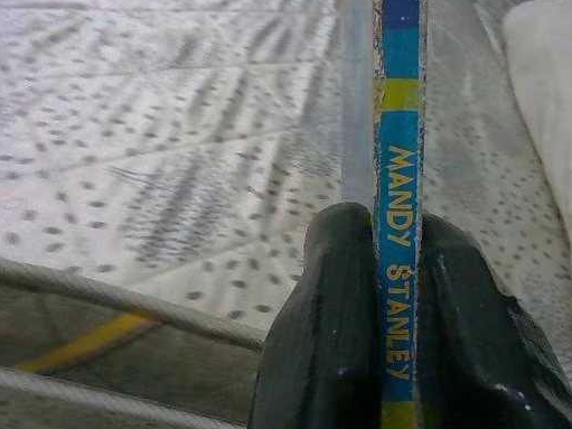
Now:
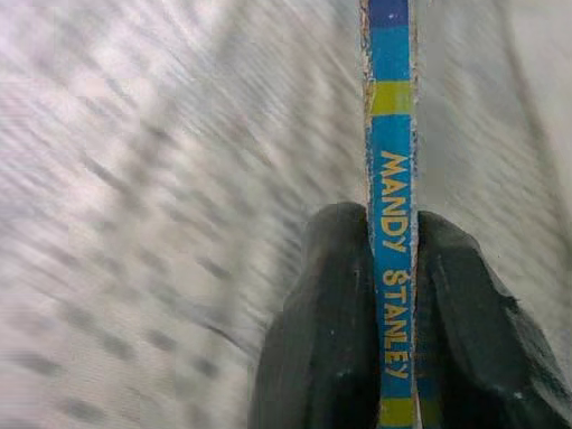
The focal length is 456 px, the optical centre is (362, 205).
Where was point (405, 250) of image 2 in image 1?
moved
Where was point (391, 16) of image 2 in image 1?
moved
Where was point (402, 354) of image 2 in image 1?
moved
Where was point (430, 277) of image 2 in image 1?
on the gripper
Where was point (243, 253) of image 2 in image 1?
hidden
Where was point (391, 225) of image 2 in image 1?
moved
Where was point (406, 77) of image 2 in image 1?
moved
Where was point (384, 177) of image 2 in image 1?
moved
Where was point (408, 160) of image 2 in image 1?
moved
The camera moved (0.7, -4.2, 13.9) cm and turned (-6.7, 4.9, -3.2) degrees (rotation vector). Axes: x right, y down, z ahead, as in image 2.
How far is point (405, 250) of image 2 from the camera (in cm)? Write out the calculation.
In image 1: it moved, so can't triangulate
Estimated depth: about 7.3 cm
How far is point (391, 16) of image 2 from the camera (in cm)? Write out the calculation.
In image 1: it moved, so can't triangulate
Estimated depth: about 6.9 cm
